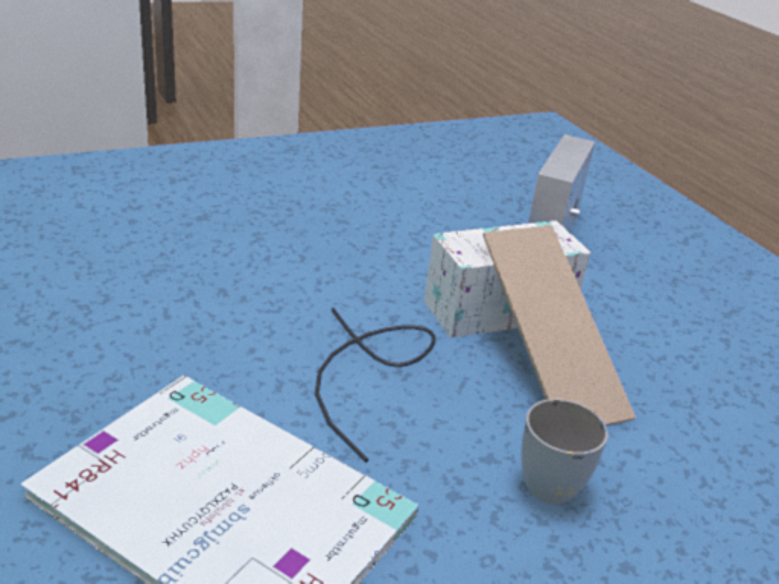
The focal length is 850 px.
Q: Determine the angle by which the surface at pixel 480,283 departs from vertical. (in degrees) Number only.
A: 0
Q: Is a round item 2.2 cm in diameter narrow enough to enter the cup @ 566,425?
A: Yes.
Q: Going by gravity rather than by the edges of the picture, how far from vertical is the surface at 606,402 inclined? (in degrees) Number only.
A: 62
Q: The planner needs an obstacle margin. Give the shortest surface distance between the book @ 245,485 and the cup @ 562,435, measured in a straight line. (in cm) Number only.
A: 7.2
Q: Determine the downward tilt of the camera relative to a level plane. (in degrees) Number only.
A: 33
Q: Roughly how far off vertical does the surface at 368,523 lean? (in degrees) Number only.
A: 90
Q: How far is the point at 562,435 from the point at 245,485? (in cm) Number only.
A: 20.5
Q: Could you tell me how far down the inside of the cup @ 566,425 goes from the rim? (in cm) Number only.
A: 4.5
